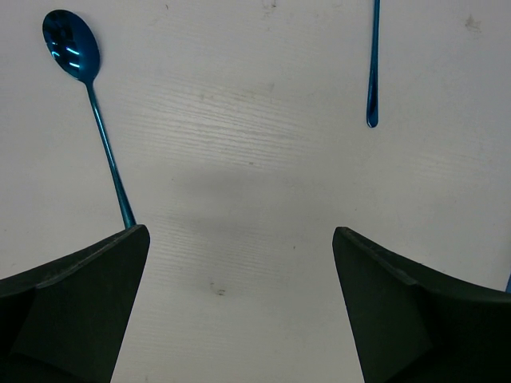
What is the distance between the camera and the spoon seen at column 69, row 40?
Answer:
24.8 centimetres from the camera.
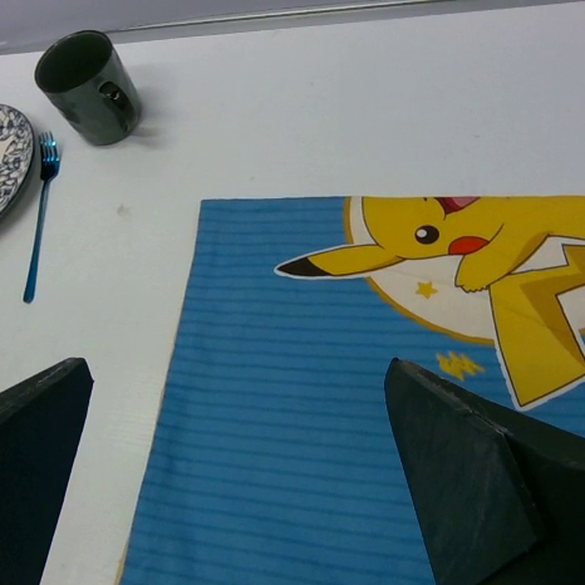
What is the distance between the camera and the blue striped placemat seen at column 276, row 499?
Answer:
36.0 centimetres from the camera.
